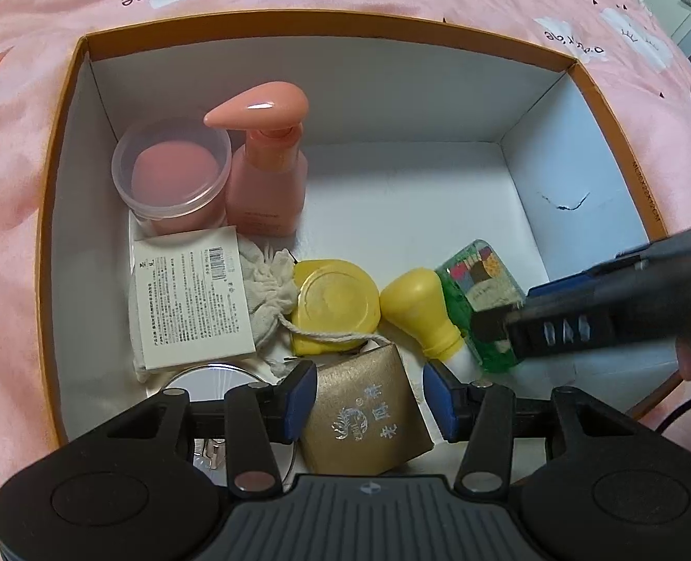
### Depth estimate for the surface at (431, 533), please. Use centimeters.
About 4.9 centimeters

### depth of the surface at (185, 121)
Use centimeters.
About 18.5 centimeters

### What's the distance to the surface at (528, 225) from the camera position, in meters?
About 0.287 meters

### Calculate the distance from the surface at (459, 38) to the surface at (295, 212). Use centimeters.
About 13.7 centimeters

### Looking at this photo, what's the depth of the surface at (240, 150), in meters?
About 0.178 meters

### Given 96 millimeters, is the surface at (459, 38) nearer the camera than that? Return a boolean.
False

